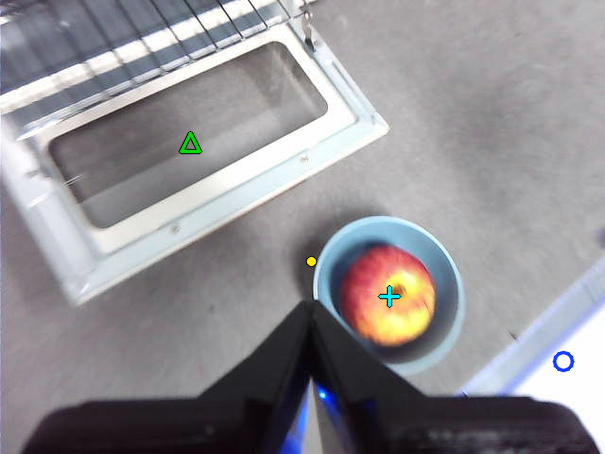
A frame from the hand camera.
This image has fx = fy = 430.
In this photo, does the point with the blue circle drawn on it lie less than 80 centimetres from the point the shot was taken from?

yes

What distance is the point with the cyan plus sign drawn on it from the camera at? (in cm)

32.7 centimetres

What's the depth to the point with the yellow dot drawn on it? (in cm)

38.7 centimetres

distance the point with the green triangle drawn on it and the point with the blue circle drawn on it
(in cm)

40.0 centimetres

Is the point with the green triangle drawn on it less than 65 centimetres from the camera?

yes

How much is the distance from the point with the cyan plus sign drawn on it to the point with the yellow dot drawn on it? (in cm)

8.7 centimetres

